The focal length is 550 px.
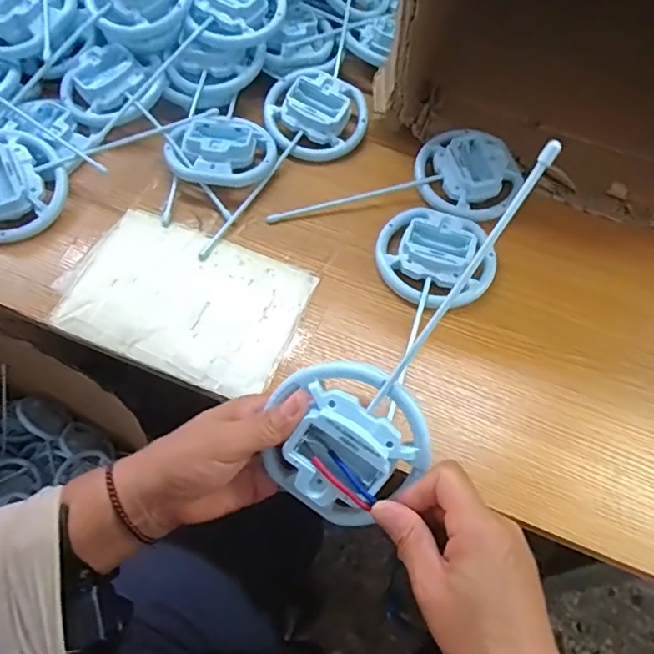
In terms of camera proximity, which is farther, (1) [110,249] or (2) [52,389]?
(2) [52,389]

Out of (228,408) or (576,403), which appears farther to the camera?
(576,403)

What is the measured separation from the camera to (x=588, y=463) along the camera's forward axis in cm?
40.6

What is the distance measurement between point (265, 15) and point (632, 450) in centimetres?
53.2

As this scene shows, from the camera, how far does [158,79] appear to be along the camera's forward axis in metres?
0.55

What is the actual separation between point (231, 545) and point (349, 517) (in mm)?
225

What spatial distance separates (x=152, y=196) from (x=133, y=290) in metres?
0.12

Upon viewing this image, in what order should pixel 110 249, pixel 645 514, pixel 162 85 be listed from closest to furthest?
pixel 645 514, pixel 110 249, pixel 162 85

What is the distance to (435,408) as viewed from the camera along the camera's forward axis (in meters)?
0.42

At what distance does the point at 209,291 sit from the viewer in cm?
47.1

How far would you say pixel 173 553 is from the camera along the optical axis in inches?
19.18

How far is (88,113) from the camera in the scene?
55.7 centimetres

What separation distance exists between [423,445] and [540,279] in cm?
24.9

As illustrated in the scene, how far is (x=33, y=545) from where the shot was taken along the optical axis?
0.33m

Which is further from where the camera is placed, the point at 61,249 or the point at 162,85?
the point at 162,85

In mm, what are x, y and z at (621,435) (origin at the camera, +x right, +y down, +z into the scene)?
(226, 83, 417)

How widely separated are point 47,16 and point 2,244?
24.5 centimetres

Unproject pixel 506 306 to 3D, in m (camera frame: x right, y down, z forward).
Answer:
(0.159, -0.018, 0.483)

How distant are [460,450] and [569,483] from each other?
8.0 centimetres

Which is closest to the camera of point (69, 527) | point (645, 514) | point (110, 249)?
point (69, 527)

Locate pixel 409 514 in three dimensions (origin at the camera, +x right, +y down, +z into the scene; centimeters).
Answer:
(4.7, 10.6, 30.9)

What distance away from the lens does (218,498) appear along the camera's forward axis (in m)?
0.35

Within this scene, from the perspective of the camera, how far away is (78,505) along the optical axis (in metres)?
0.33
